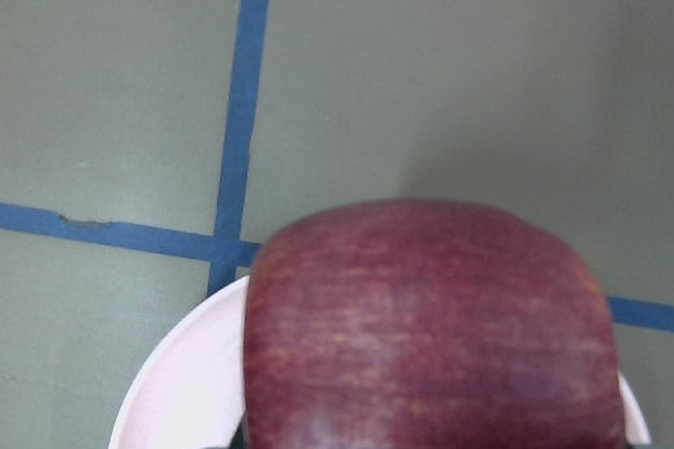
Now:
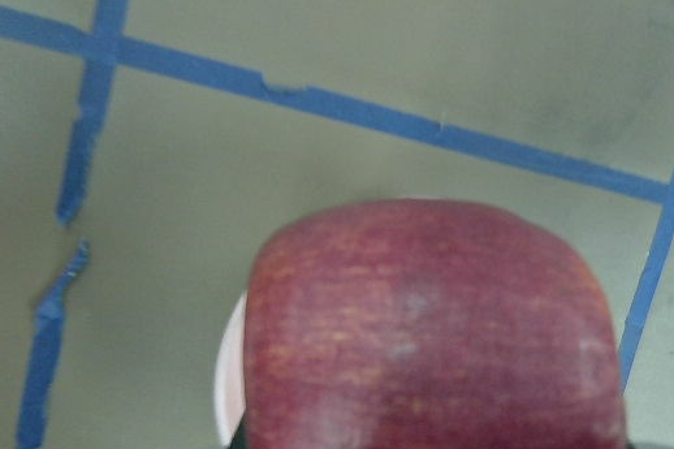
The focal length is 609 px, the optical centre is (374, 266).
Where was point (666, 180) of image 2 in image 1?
out of view
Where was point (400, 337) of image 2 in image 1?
moved
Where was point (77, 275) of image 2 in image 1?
out of view
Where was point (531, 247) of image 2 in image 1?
moved
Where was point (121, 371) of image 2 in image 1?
out of view
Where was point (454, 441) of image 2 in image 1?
moved
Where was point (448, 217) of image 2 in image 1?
moved
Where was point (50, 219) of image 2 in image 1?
out of view
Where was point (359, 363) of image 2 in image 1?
moved
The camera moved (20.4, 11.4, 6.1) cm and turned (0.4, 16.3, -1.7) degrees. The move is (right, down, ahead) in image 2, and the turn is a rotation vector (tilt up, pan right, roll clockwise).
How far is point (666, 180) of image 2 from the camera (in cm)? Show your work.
Match in image 1: out of view, so can't triangulate
Depth ~ 27.4 cm
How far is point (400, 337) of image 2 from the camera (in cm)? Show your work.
Match in image 1: it moved, so can't triangulate
Depth ~ 9.6 cm
